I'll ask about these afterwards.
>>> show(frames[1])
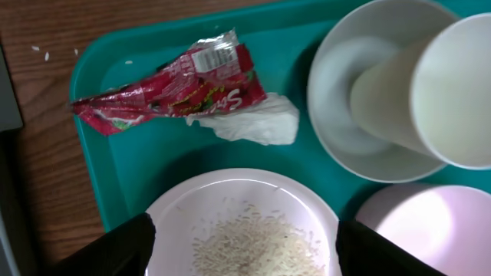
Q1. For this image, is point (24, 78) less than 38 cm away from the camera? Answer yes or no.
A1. Yes

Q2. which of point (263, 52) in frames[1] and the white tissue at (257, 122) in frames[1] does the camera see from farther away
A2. point (263, 52) in frames[1]

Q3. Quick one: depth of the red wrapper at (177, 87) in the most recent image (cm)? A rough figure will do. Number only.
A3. 18

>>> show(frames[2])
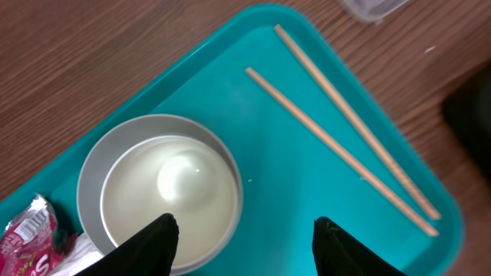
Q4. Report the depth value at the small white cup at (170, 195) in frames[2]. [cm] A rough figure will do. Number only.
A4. 22

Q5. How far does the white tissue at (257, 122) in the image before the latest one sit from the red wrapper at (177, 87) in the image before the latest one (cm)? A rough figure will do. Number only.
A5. 6

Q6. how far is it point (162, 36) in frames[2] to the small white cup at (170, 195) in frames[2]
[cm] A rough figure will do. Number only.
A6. 15

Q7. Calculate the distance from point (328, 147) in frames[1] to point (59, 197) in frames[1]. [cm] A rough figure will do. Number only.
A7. 22

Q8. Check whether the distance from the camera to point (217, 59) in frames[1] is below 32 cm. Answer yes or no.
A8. Yes

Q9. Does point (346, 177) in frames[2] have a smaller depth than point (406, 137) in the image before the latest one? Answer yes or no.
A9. No

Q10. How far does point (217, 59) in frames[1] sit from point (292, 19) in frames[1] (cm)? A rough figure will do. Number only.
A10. 7

